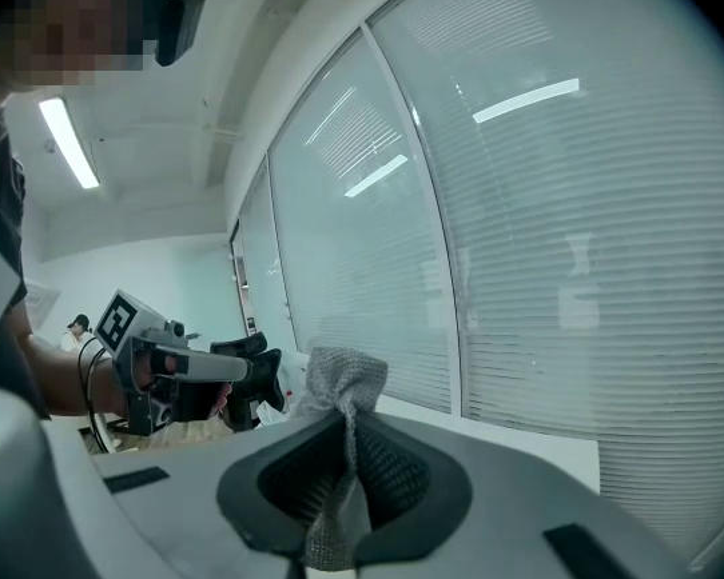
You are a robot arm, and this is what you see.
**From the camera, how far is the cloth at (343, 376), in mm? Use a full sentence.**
The estimated depth of the cloth at (343, 376) from the camera is 103 mm.

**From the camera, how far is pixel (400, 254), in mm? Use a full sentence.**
The estimated depth of pixel (400, 254) from the camera is 633 mm.

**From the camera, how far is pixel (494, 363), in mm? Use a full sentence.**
The estimated depth of pixel (494, 363) from the camera is 444 mm.

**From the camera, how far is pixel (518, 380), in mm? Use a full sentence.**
The estimated depth of pixel (518, 380) from the camera is 397 mm.

